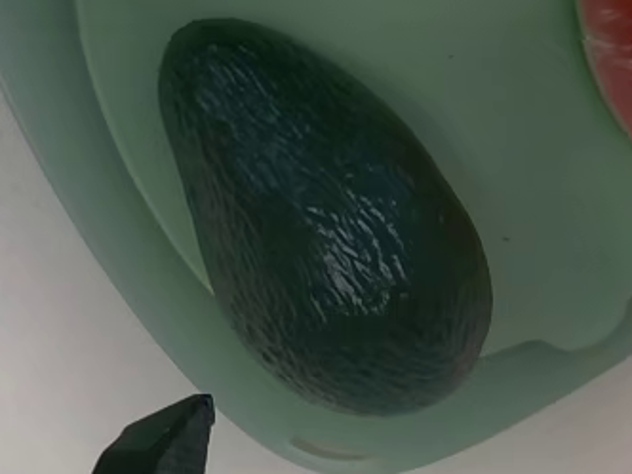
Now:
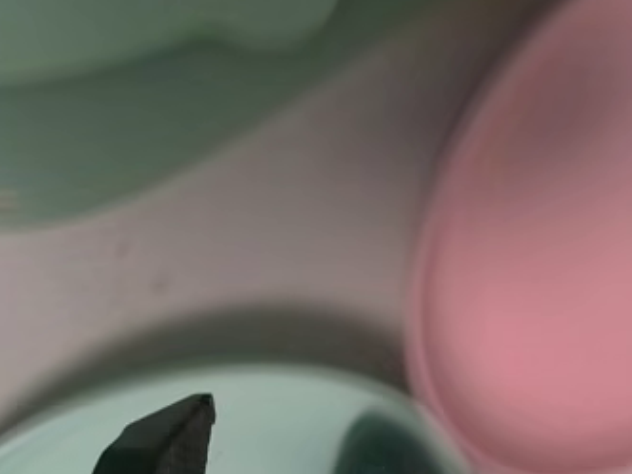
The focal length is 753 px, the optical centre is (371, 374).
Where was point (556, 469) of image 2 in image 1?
out of view
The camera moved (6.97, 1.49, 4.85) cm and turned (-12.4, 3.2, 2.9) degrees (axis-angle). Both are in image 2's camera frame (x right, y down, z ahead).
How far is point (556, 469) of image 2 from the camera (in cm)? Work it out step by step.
In image 1: out of view, so can't triangulate
Estimated depth ≈ 28.7 cm
